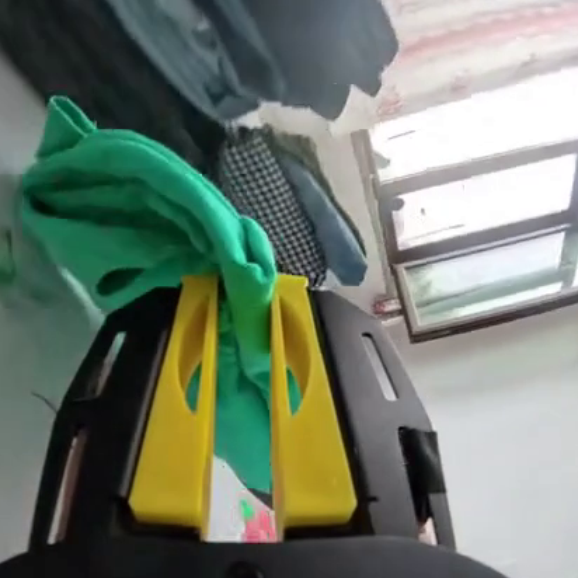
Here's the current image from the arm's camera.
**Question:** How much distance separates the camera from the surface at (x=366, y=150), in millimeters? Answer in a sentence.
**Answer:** Looking through the camera, the surface at (x=366, y=150) is about 2025 millimeters away.

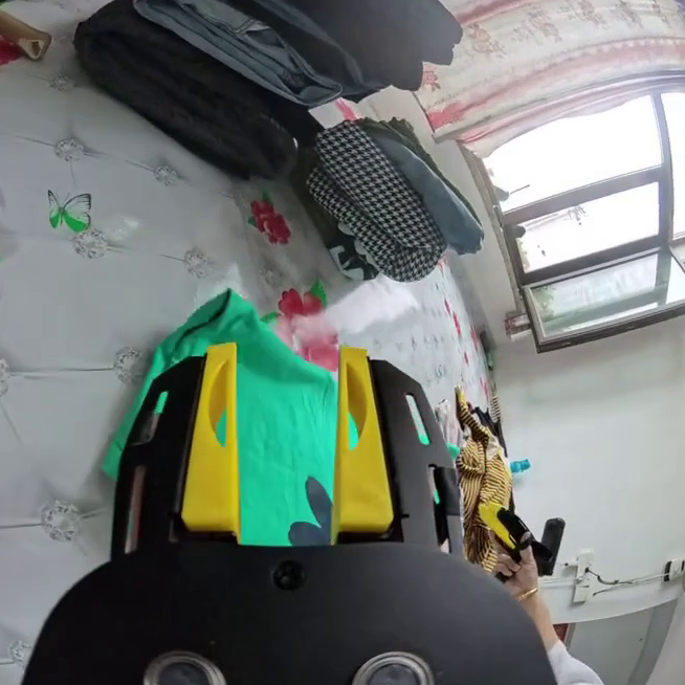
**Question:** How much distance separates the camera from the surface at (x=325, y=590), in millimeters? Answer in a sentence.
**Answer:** Looking through the camera, the surface at (x=325, y=590) is about 43 millimeters away.

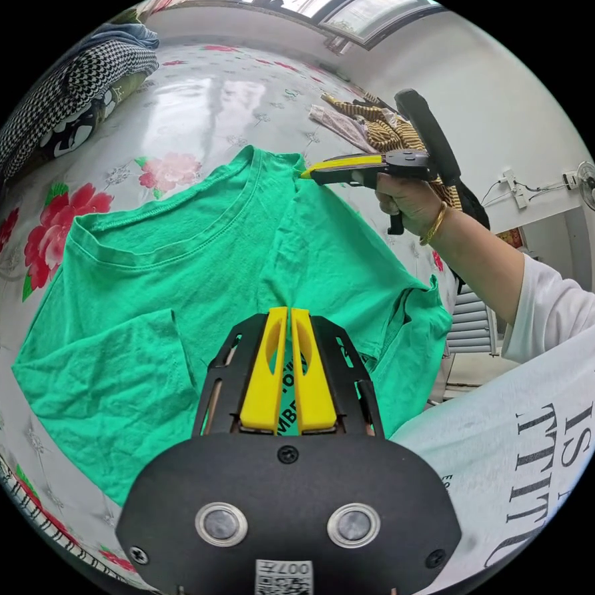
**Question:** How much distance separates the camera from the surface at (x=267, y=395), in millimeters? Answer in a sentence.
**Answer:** Looking through the camera, the surface at (x=267, y=395) is about 67 millimeters away.

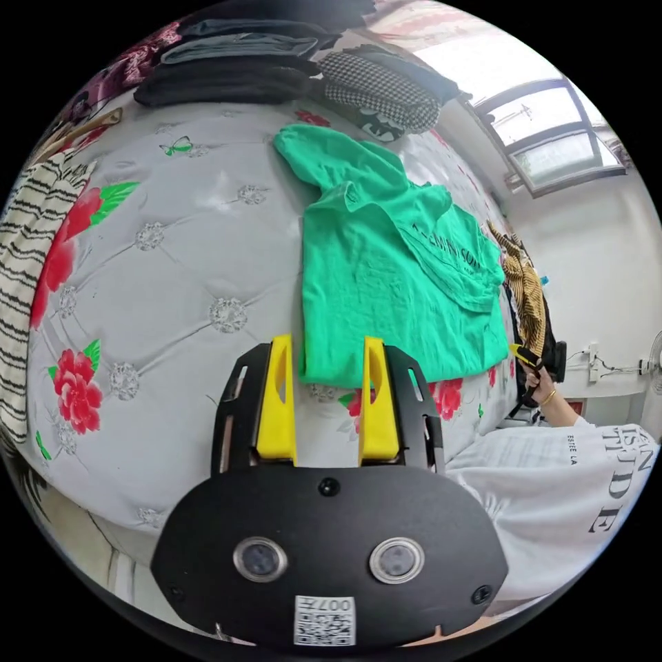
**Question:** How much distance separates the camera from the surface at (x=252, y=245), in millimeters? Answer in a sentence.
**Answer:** Looking through the camera, the surface at (x=252, y=245) is about 175 millimeters away.

